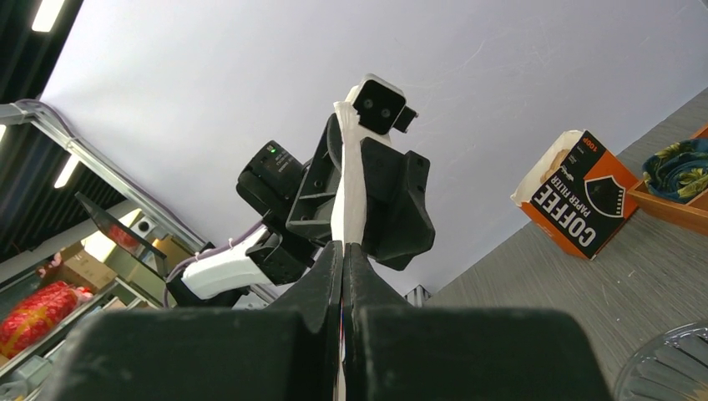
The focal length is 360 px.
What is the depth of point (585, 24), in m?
0.612
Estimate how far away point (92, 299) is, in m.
3.555
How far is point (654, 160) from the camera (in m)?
0.458
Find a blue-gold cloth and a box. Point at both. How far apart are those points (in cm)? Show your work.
Blue-gold cloth: pixel (677, 167), depth ≈ 45.0 cm
Box: pixel (571, 196), depth ≈ 49.7 cm
Offset across the image ≈ 11.2 cm
Depth offset = 49.7 − 45.0 = 4.7 cm
Total distance = √(offset across the image² + depth offset²) = √(11.2² + 4.7²) = 12.1 cm
